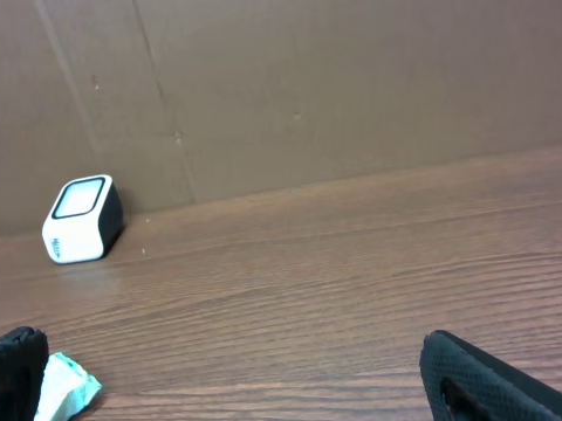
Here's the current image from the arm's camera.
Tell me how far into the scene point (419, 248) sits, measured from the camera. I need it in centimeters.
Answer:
43.2 cm.
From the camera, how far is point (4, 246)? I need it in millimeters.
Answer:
631 mm.
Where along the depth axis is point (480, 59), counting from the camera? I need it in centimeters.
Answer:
56.1 cm.
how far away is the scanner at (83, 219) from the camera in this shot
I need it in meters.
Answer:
0.513 m.
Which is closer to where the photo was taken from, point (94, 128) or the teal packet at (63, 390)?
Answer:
The teal packet at (63, 390).
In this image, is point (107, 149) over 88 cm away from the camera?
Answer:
No.
